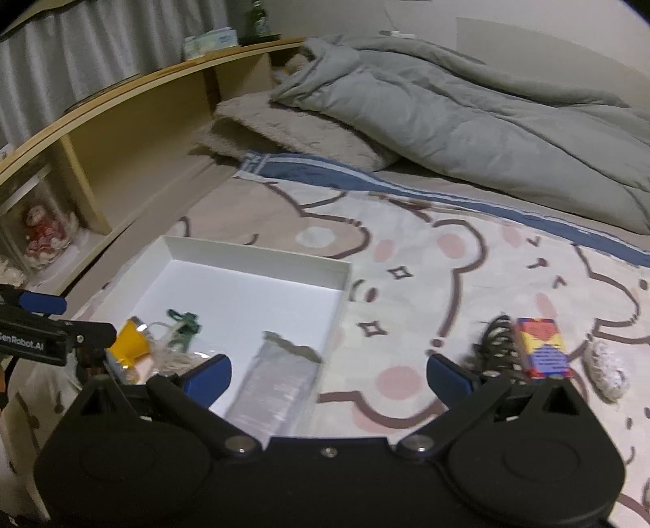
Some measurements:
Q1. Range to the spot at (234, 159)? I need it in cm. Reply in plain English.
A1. The depth of the spot at (234, 159) is 72.8 centimetres.

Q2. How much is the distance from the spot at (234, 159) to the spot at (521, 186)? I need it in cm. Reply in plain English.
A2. Straight-line distance, the spot at (234, 159) to the spot at (521, 186): 69.9 centimetres.

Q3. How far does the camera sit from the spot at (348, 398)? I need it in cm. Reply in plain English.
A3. The distance from the camera to the spot at (348, 398) is 29.3 centimetres.

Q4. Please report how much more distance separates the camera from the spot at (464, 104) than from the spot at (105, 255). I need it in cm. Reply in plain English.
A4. The spot at (464, 104) sits deeper in the scene than the spot at (105, 255), by 8.4 centimetres.

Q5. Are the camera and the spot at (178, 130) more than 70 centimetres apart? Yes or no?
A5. Yes.

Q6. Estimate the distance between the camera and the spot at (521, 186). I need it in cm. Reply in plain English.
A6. The spot at (521, 186) sits 52.2 centimetres from the camera.

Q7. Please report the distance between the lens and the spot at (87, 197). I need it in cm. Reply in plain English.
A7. Measured from the camera, the spot at (87, 197) is 44.8 centimetres away.

